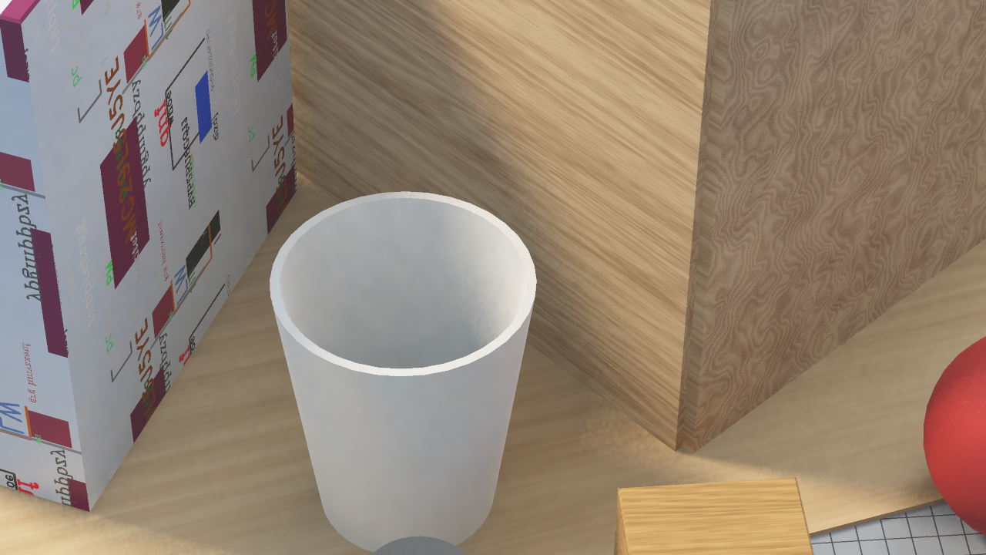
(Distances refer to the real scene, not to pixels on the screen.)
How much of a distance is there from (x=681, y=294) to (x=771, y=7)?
0.358 feet

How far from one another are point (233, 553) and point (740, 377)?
17.6 centimetres

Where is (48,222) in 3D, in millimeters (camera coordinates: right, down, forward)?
(-129, -16, 798)

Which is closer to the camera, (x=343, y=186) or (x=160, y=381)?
(x=160, y=381)

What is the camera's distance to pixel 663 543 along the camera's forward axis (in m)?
0.806

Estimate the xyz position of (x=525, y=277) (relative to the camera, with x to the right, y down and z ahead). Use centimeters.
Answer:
(1.0, 0.0, 83.1)

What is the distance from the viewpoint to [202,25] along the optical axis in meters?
0.873

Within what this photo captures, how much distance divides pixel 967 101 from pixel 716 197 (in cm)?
13.1

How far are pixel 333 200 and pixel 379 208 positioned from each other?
0.142m

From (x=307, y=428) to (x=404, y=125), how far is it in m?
0.134

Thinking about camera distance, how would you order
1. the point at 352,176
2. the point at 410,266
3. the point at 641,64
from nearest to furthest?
the point at 641,64 → the point at 410,266 → the point at 352,176

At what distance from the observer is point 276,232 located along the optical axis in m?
0.984

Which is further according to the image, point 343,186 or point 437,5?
point 343,186

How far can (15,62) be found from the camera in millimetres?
758

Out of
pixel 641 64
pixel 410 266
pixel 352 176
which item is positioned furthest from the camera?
pixel 352 176

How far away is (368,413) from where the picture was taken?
0.816 meters

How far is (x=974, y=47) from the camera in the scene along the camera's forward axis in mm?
900

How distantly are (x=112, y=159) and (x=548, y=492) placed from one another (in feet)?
0.598

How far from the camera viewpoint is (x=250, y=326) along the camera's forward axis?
949mm

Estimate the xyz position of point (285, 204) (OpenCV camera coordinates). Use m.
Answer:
(-0.075, -0.026, 0.991)

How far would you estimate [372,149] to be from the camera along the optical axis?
95.9 centimetres

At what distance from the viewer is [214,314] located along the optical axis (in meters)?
0.950
